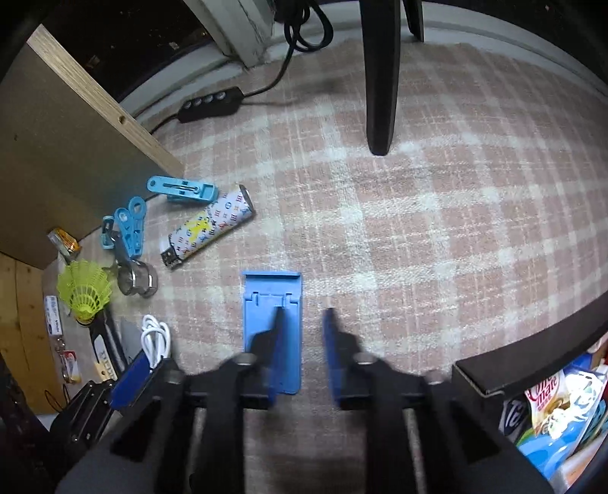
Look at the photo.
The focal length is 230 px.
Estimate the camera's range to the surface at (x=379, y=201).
Looks like 107 millimeters.
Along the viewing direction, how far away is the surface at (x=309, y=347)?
Estimated at 112 millimeters.
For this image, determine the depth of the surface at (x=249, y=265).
Roughly 121 millimeters.
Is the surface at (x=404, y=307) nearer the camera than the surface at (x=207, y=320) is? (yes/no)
yes
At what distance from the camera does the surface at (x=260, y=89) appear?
It's about 132 millimeters away.
